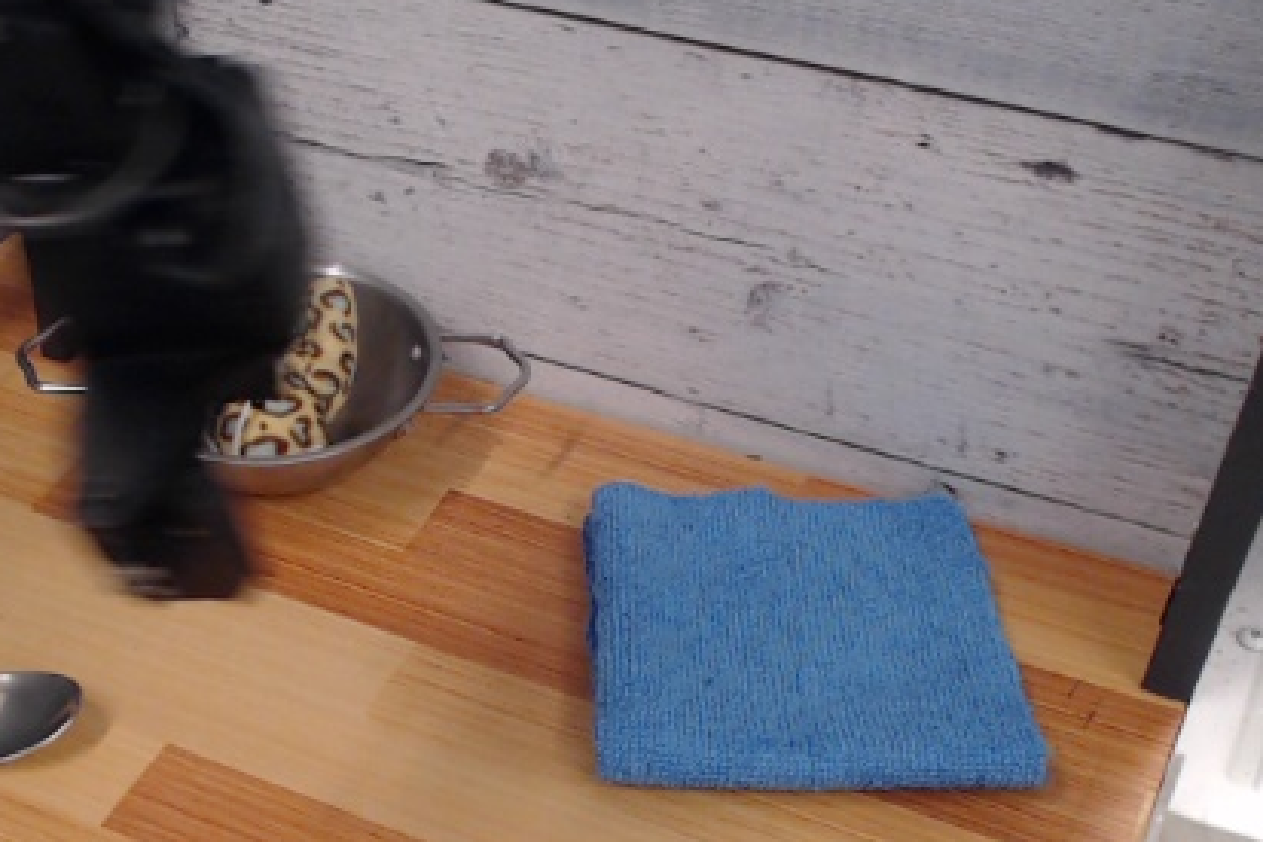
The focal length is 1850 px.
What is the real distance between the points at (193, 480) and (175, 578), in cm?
4.6
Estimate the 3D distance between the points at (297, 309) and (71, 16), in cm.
7.3
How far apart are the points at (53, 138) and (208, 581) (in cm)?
11.3
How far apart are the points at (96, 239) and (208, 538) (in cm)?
6.4
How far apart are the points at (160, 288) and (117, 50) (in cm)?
4.9
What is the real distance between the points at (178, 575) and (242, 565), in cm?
1.8
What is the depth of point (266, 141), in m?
0.334
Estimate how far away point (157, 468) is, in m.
0.357
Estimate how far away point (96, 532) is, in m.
0.365
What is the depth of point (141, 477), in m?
0.342
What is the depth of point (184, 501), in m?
0.354
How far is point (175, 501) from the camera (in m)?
0.354
